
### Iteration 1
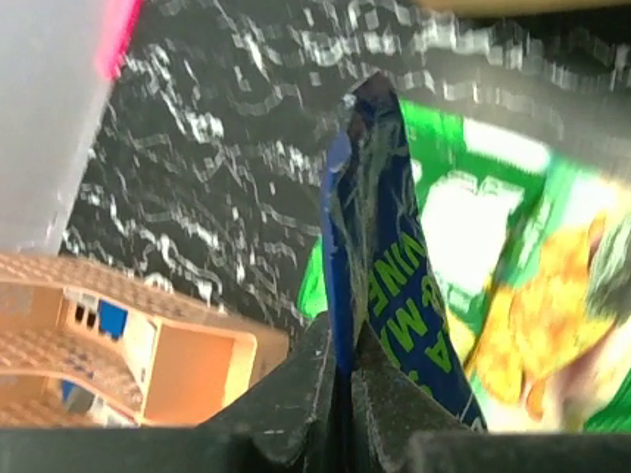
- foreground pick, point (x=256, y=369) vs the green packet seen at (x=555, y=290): green packet seen at (x=555, y=290)
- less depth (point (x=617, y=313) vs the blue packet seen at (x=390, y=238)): blue packet seen at (x=390, y=238)

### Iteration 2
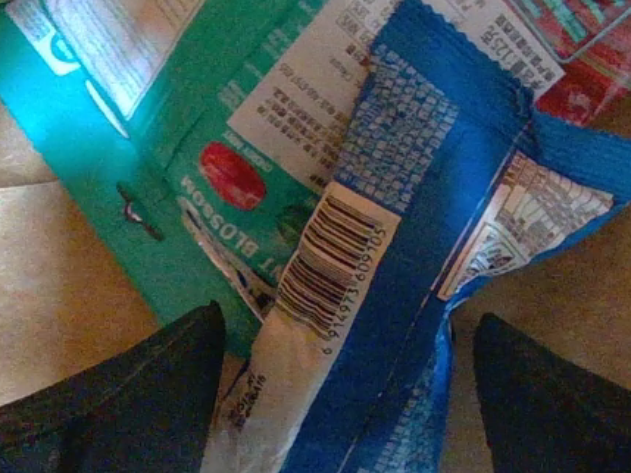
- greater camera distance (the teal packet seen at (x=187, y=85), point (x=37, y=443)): teal packet seen at (x=187, y=85)
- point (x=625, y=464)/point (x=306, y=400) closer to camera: point (x=625, y=464)
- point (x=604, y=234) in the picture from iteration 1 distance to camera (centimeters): 32
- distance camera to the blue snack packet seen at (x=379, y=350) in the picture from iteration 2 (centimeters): 12
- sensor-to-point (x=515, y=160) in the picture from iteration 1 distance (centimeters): 38
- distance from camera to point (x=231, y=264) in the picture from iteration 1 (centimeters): 54
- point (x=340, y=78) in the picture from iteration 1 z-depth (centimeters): 49
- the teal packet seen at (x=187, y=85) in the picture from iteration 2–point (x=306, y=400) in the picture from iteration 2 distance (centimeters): 8
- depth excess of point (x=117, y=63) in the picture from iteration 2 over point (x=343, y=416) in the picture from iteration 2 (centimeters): 3
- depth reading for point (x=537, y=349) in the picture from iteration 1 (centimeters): 34
